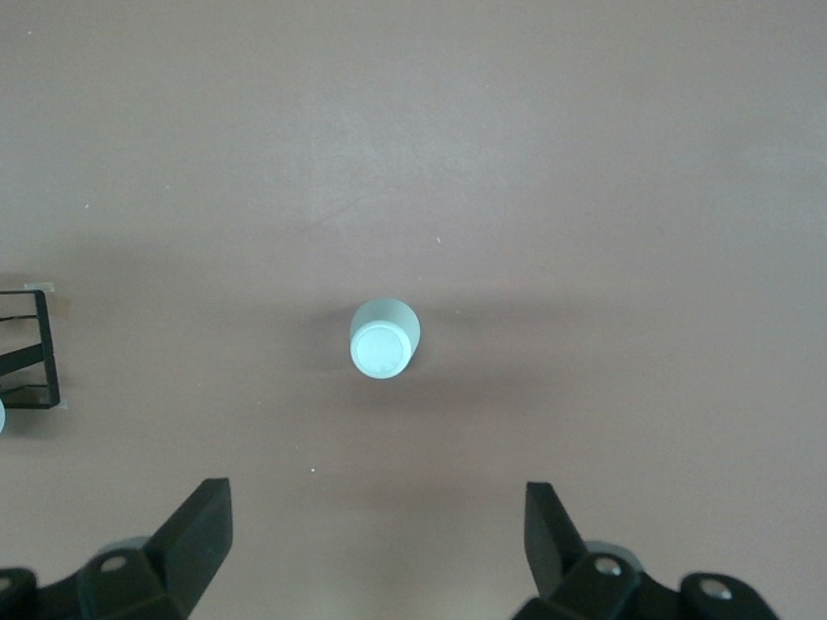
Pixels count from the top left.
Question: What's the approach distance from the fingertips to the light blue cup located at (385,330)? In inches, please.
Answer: The light blue cup located at (385,330): 12 inches.

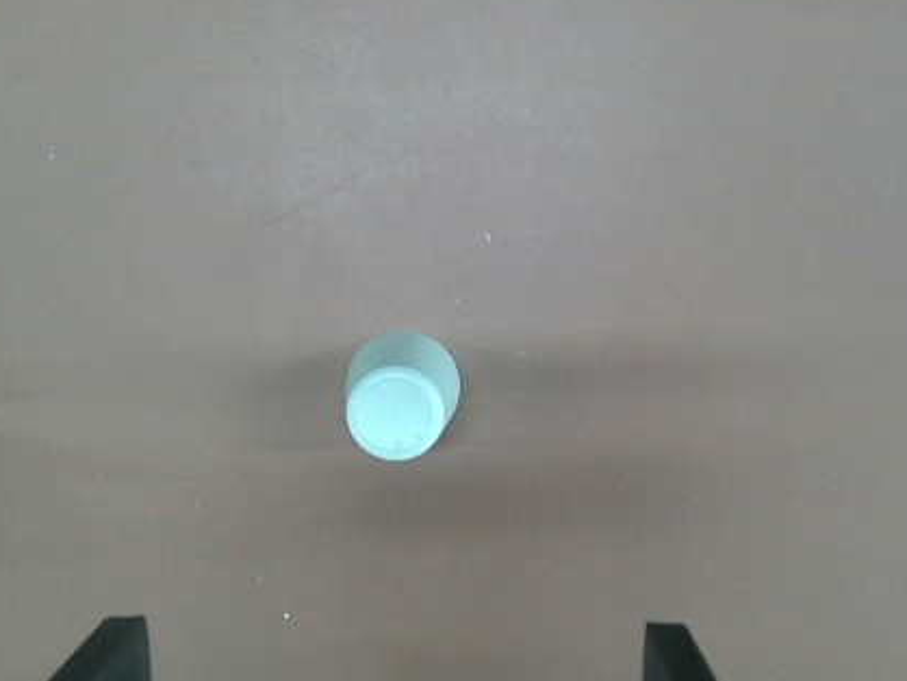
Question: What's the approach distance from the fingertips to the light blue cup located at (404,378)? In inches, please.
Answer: The light blue cup located at (404,378): 12 inches.

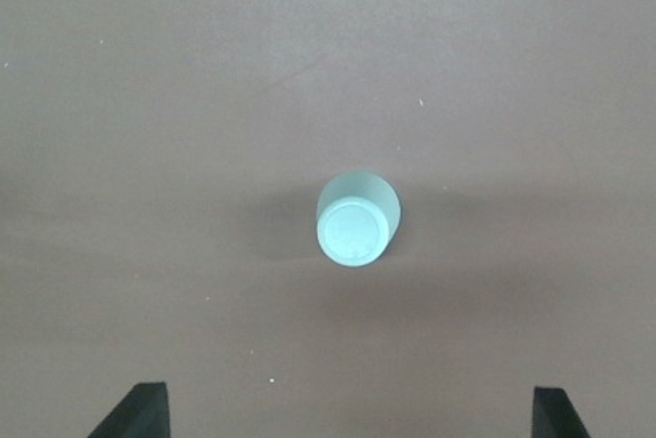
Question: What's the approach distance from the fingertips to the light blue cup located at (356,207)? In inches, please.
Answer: The light blue cup located at (356,207): 12 inches.

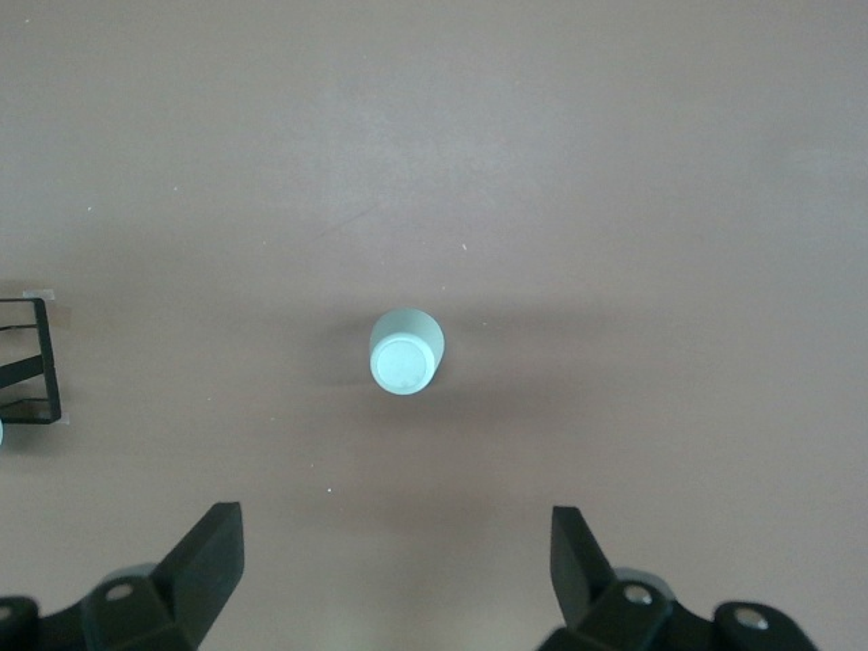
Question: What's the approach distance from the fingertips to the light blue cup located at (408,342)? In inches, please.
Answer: The light blue cup located at (408,342): 11 inches.

